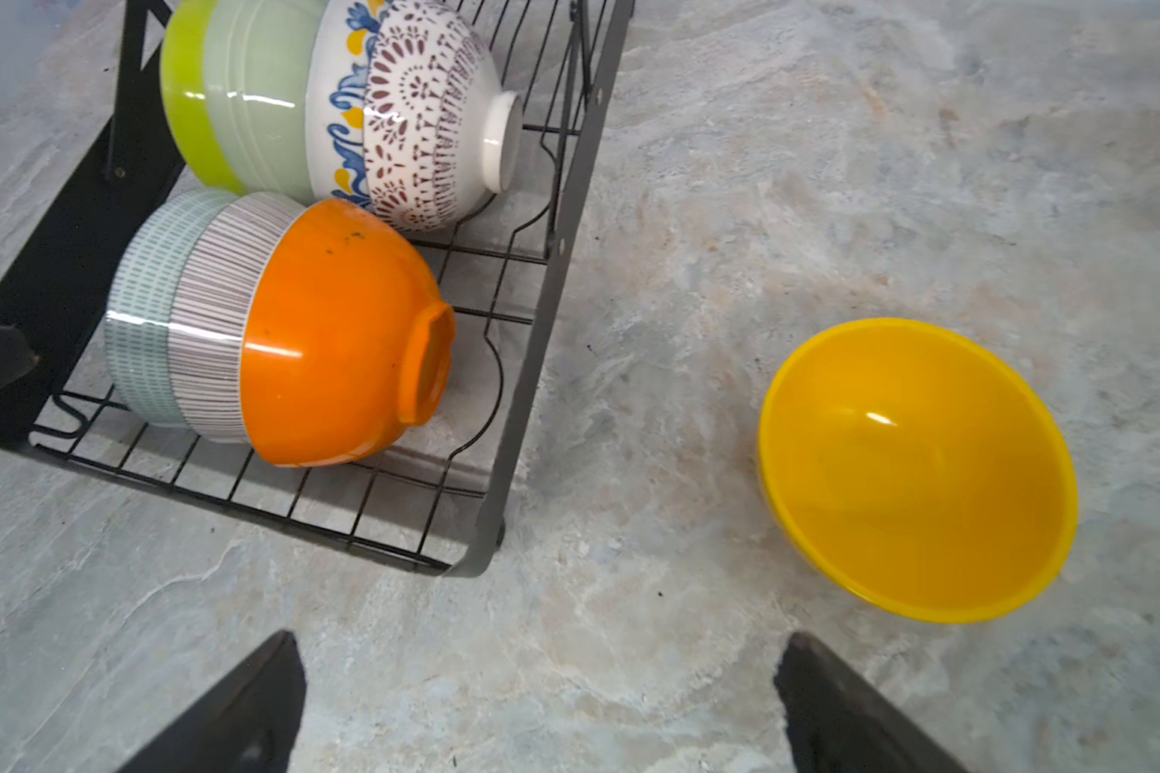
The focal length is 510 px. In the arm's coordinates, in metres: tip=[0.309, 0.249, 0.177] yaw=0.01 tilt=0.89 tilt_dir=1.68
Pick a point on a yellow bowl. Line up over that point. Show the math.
Yellow bowl: at (919, 469)
Spot straight below the gripper: (589, 634)
Offset right in the picture: about 0.159 m
Offset up in the picture: about 0.068 m
Picture right, in the arm's axes = (cos(yaw), sin(yaw)) = (cos(0.01), sin(0.01)) = (1.000, 0.010)
Picture up, in the arm's axes = (-sin(yaw), cos(yaw)) = (-0.010, 1.000)
Move = offset right * picture right + offset up * picture up = 0.159 * (1.000, 0.010) + 0.068 * (-0.010, 1.000) = (0.158, 0.070) m
Goal = tip + move = (0.309, 0.249) + (0.158, 0.070) = (0.467, 0.319) m
Distance to move = sqrt(0.158^2 + 0.070^2) = 0.173 m
Lined up before moving (within 0.02 m)? 0.173 >= 0.02, so no
